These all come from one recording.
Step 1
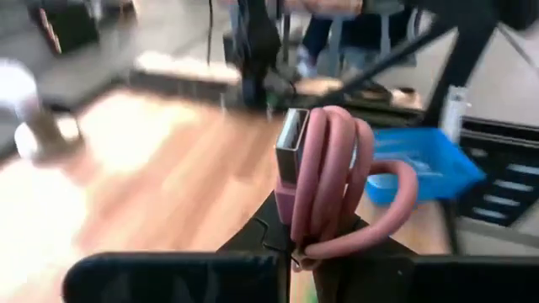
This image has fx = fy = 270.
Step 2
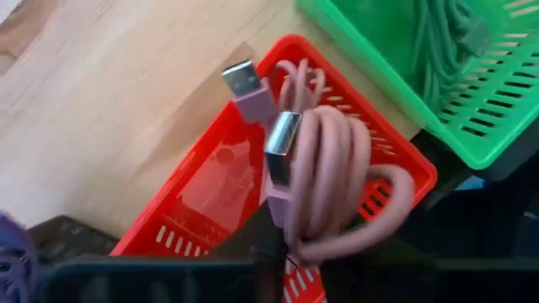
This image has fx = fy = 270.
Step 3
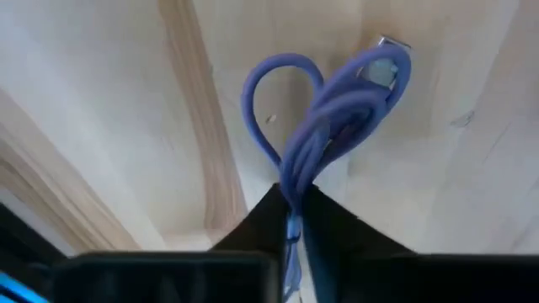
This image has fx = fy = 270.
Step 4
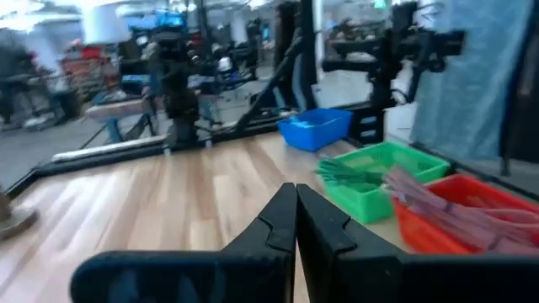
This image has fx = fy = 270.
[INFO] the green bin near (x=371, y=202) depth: 34.5 centimeters
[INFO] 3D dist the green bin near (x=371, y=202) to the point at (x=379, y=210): 2.6 centimeters
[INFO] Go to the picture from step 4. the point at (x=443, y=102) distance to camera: 224.8 centimeters
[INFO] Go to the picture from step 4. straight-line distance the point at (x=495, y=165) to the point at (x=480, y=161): 9.2 centimeters
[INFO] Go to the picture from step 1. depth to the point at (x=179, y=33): 363.9 centimeters
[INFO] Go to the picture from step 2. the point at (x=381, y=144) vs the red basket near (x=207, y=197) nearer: the point at (x=381, y=144)
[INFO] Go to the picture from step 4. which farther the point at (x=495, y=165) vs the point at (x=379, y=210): the point at (x=495, y=165)
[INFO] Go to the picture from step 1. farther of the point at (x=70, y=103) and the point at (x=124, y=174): the point at (x=70, y=103)
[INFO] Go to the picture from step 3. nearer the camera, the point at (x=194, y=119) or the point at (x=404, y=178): the point at (x=194, y=119)
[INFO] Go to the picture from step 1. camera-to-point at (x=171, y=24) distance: 393.5 centimeters
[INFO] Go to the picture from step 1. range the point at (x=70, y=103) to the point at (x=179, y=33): 349.4 centimeters
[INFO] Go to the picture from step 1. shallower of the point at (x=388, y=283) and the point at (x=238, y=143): the point at (x=388, y=283)
